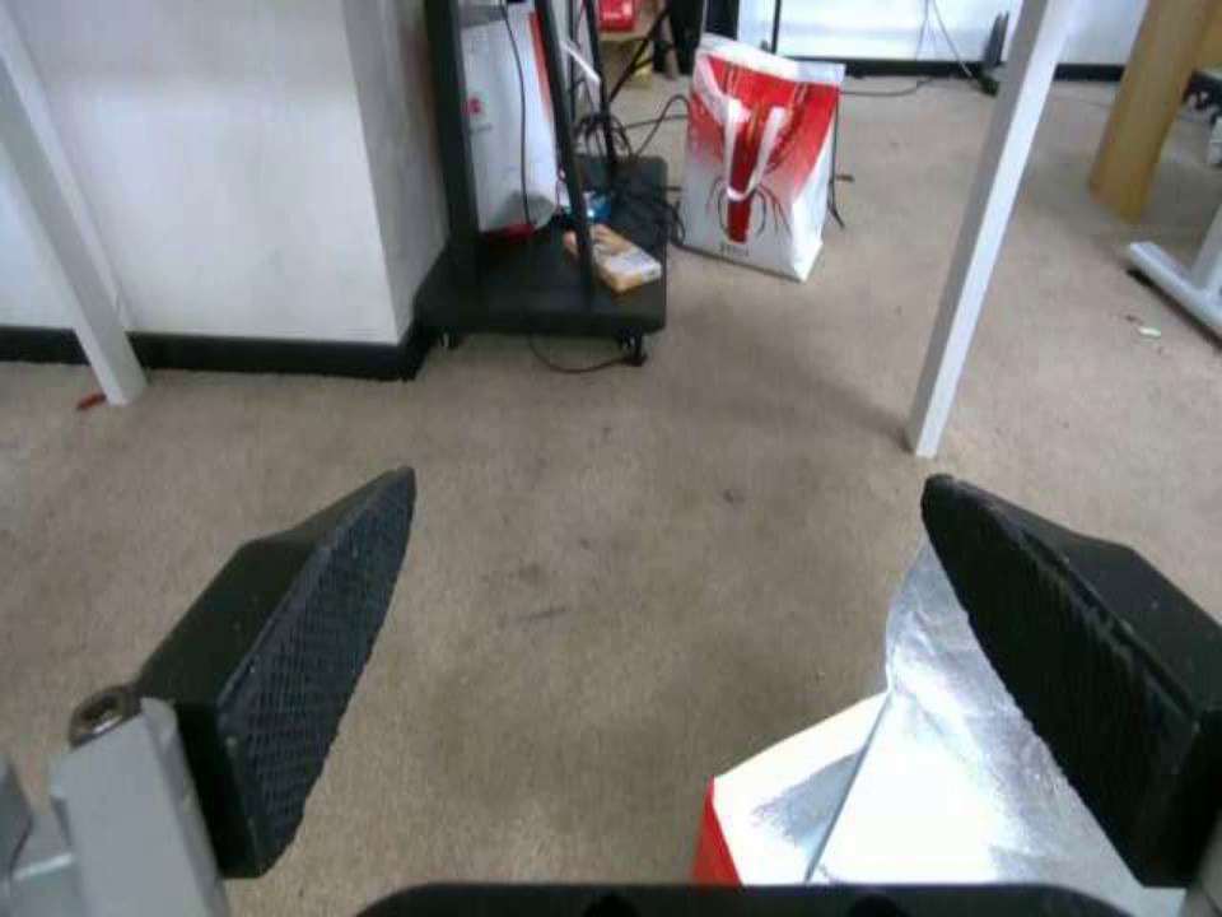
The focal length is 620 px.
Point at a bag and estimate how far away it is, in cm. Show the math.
Location: (758, 173)
Opposite edges: (687, 149), (830, 167)
Size in the image = √((830 − 687)² + (167 − 149)²) = 144 px
Physical size ≈ 28.4 cm
Depth = focal length × physical size / size in the image = 620 × 28.4 / 144 = 122.3 cm
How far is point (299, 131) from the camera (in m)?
0.838
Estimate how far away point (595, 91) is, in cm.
130.3
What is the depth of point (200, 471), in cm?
85.1
